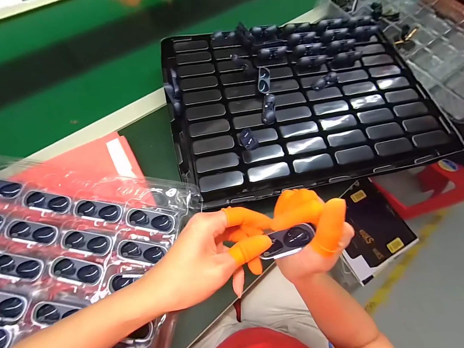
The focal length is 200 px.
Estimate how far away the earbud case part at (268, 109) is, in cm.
33.1
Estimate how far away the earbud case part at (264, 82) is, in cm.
34.6
